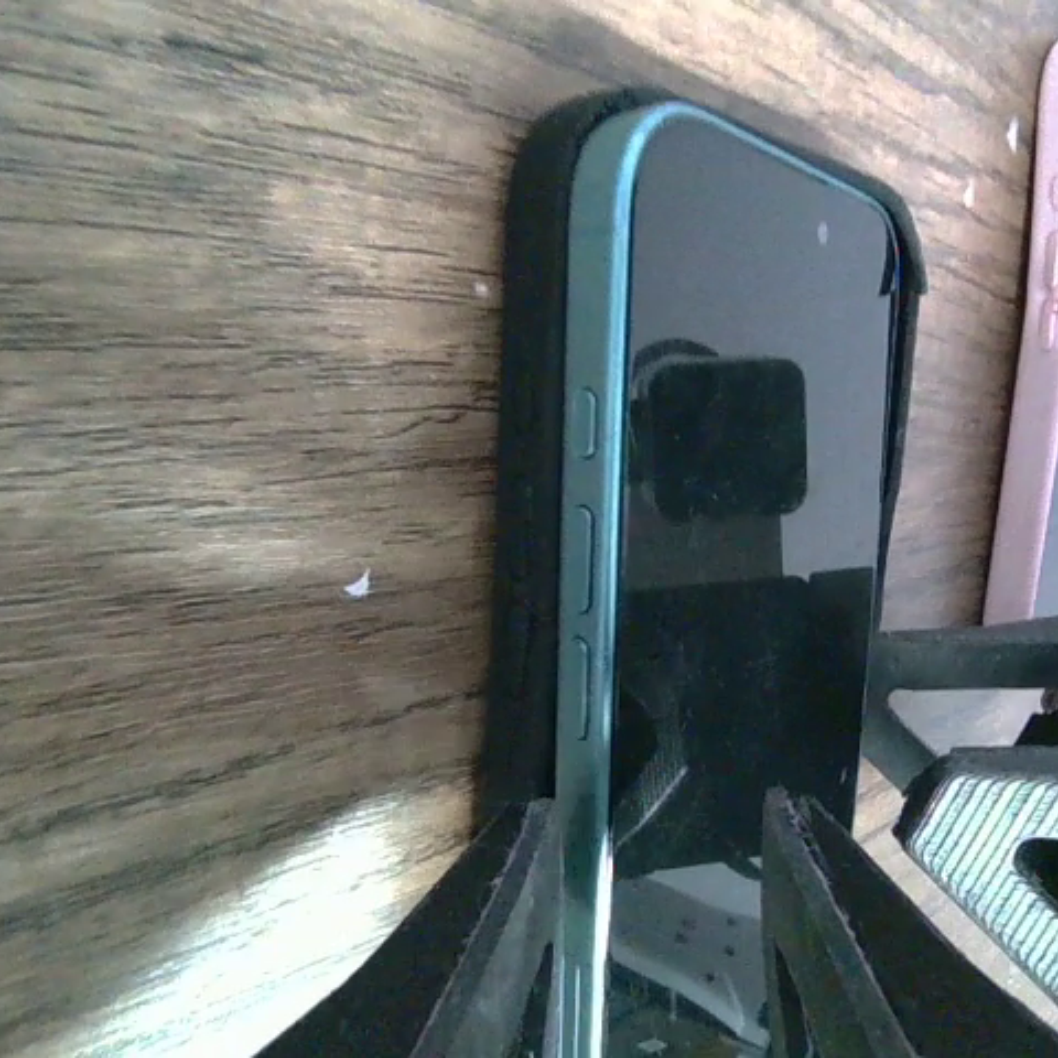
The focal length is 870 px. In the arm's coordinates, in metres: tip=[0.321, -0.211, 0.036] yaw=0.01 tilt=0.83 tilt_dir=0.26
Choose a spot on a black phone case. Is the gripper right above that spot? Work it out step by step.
Black phone case: at (519, 739)
Spot straight below the gripper: (595, 814)
Error right in the picture ≈ -0.002 m
Error up in the picture ≈ 0.007 m
Picture right, in the arm's axes = (cos(yaw), sin(yaw)) = (cos(0.01), sin(0.01)) = (1.000, 0.010)
Picture up, in the arm's axes = (-sin(yaw), cos(yaw)) = (-0.010, 1.000)
Move = error right × picture right + error up × picture up = -0.002 × (1.000, 0.010) + 0.007 × (-0.010, 1.000) = (-0.002, 0.007) m
Goal = tip + move = (0.321, -0.211) + (-0.002, 0.007) = (0.319, -0.204) m
Length of the move = √((-0.002)² + 0.007²) = 0.007 m
Lined up (within 0.02 m)? 0.007 < 0.02, so yes
